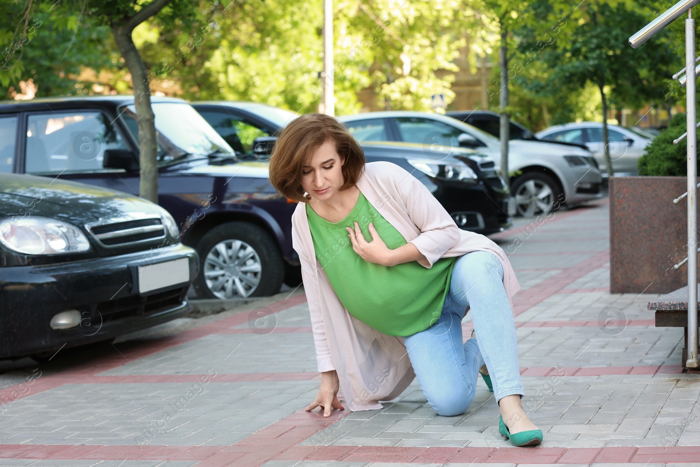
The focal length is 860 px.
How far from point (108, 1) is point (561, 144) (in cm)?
968

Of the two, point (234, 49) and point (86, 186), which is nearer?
point (86, 186)

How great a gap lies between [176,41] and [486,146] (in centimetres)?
711

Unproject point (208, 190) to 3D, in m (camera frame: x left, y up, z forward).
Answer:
(1.26, 0.38, 7.59)

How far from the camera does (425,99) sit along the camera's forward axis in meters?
24.9

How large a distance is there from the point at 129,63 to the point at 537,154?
8690 mm

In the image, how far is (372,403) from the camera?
13.3 feet

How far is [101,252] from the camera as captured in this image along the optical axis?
17.7ft

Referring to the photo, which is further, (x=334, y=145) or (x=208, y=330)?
(x=208, y=330)

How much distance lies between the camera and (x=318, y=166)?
3.61 meters

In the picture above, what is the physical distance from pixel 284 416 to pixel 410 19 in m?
21.6

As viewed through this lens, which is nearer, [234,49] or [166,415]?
[166,415]

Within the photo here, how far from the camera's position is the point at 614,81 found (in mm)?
17312

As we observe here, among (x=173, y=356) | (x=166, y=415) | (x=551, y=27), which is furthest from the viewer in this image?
(x=551, y=27)

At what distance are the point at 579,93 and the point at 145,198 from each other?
16707 mm

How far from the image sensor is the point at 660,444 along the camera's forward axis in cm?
324

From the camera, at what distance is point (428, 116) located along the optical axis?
1257 cm

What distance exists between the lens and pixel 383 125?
40.5 ft

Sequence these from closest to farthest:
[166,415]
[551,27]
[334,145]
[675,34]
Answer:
[334,145]
[166,415]
[675,34]
[551,27]

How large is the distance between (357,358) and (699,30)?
3.86m

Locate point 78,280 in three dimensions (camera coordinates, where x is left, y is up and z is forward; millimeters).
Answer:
(1636, -284, 5152)

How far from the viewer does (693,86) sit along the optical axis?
4254mm

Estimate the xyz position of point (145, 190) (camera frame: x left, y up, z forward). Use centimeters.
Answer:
(171, 36, 714)
